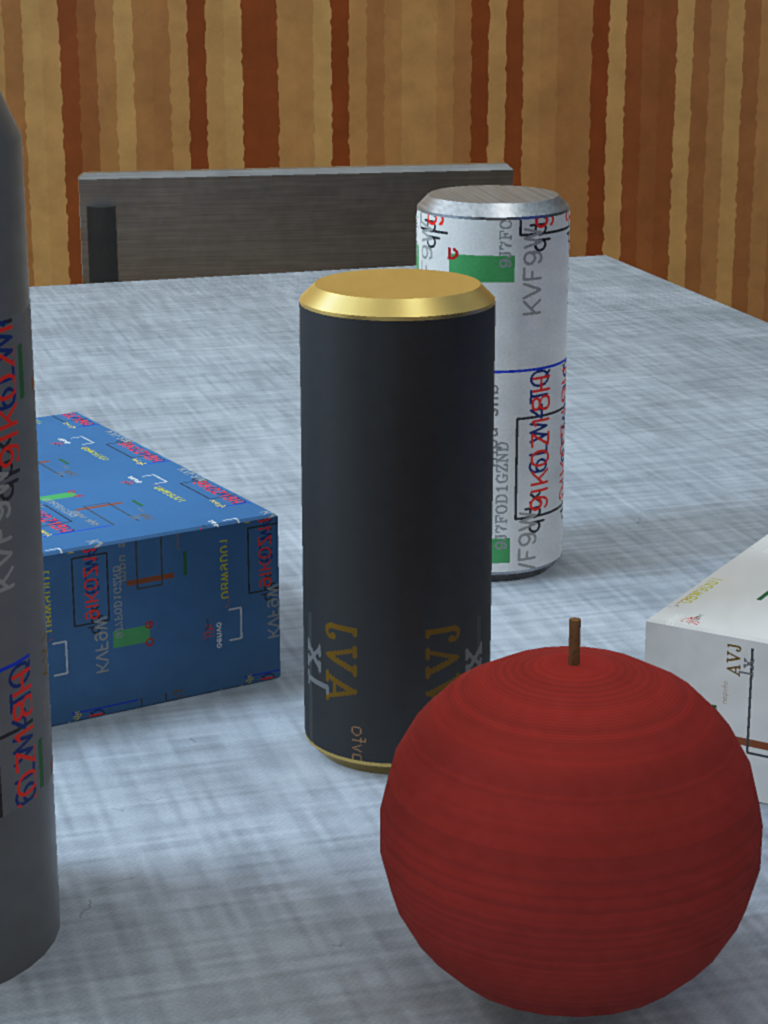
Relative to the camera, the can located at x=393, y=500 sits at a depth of 56 centimetres.
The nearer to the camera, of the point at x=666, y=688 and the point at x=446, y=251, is the point at x=666, y=688.
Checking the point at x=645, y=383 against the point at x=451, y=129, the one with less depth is the point at x=645, y=383.
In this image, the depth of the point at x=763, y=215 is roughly 392 centimetres.
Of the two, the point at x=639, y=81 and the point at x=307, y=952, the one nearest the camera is the point at x=307, y=952.
